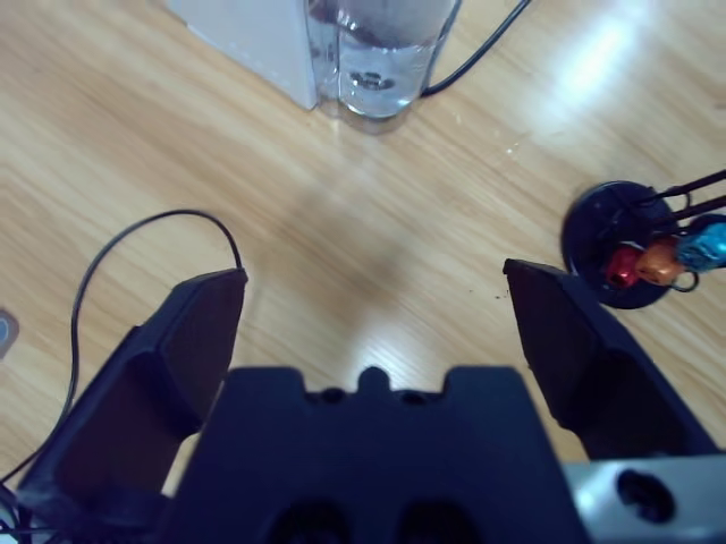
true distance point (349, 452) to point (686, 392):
38 cm
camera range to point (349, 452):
5 cm
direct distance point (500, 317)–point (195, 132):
29 cm
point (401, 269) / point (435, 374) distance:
9 cm
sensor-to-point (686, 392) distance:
29 cm
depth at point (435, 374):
27 cm
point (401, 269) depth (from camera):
28 cm
